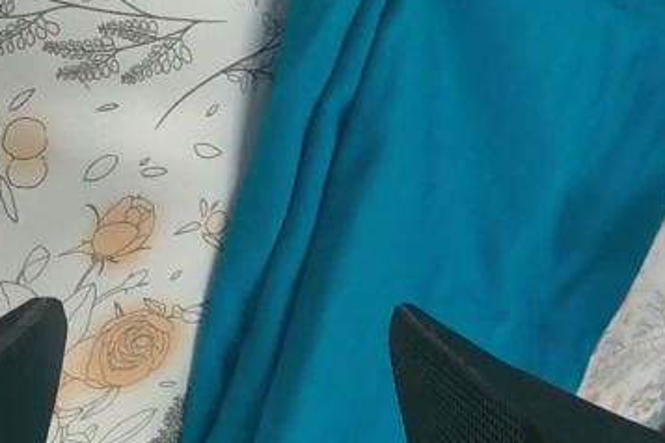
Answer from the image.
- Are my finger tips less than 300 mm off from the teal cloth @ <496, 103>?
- yes
